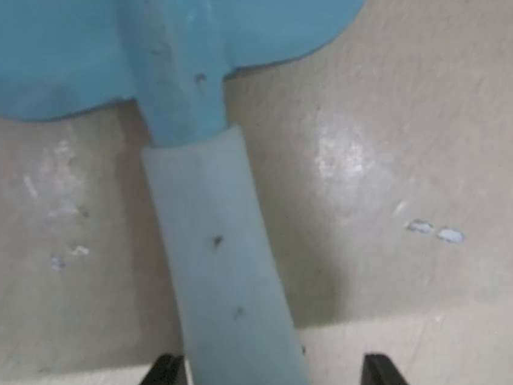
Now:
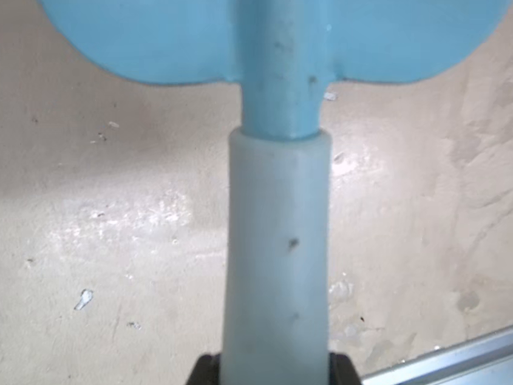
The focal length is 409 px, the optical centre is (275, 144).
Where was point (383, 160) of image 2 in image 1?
[500, 327]
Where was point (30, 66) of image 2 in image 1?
out of view
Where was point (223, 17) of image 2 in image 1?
moved
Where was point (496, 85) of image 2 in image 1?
out of view
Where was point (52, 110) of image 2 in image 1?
out of view
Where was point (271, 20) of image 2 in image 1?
moved
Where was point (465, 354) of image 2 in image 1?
out of view
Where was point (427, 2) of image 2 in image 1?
moved
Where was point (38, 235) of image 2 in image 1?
out of view
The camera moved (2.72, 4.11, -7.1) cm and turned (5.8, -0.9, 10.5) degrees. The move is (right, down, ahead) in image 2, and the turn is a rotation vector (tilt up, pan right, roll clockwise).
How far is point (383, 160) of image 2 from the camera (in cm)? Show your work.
Same point in image 1: (500, 327)
Lens distortion: small, but non-square pixels can throw off triangulation
Depth ≈ 18.2 cm
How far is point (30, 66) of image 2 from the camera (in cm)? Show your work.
Same point in image 1: out of view, so can't triangulate
Depth ≈ 14.2 cm
